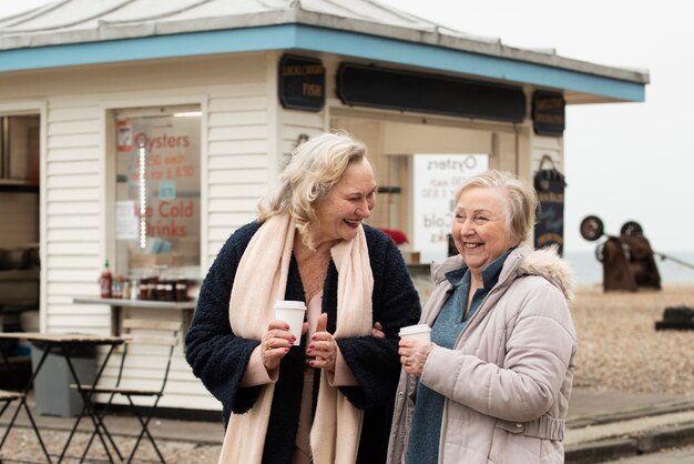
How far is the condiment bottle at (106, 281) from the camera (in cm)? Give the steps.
Edges: (106, 259), (105, 298)
Real size ≈ 31.5 cm
Size in the image = √((106 − 105)² + (298 − 259)²) = 39 px
Focal length ≈ 1320 px
Distance = focal length × real size / size in the image = 1320 × 31.5 / 39 = 1066.2 cm
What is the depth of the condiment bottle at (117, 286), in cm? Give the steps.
Edges: (118, 275), (116, 298)
Real size ≈ 18.9 cm
Size in the image = √((118 − 116)² + (298 − 275)²) = 23 px
Distance = focal length × real size / size in the image = 1320 × 18.9 / 23 = 1084.7 cm
